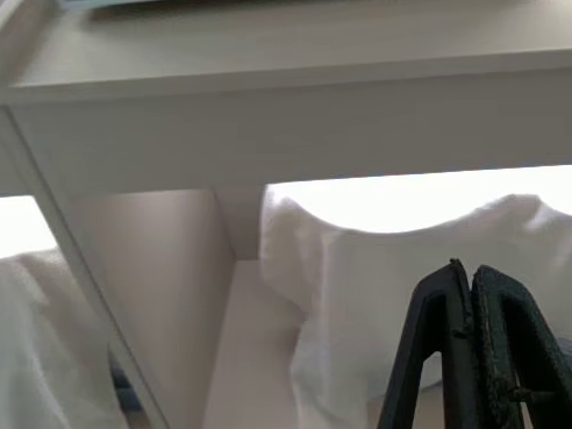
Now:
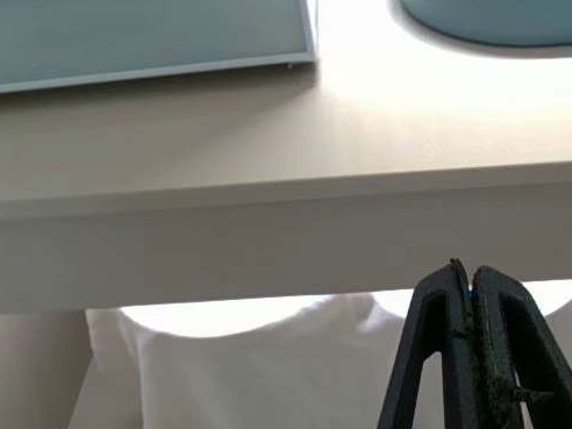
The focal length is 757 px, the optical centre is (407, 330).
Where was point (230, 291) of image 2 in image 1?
[473, 158]
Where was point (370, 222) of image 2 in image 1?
out of view
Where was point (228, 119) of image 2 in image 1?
[481, 8]
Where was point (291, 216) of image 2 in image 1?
[544, 85]
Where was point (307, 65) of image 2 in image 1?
out of view
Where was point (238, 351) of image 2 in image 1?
[416, 248]
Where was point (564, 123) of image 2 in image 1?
out of view
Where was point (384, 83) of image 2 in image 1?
out of view
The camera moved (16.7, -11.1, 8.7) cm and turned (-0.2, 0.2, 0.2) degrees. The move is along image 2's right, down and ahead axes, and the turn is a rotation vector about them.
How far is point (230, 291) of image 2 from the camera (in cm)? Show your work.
In image 1: (473, 158)
Lens distortion: small
With the camera's turn undone = (473, 158) rotated by (0.2, -0.2, -0.2) degrees = (470, 155)
Disparity in x = 470 − 230 = 240 px
Pixels from centre = 470 − 407 = 63 px
Depth = (focal length × move right − pixels from centre × move ahead) / disparity = (757 × 16.7 − 63 × 8.7) / 240 = (12641.9 − 548.1) / 240 = 12093.8 / 240 = 50.4 cm
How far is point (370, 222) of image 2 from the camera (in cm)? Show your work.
In image 1: out of view, so can't triangulate
Estimated depth ≈ 46.4 cm
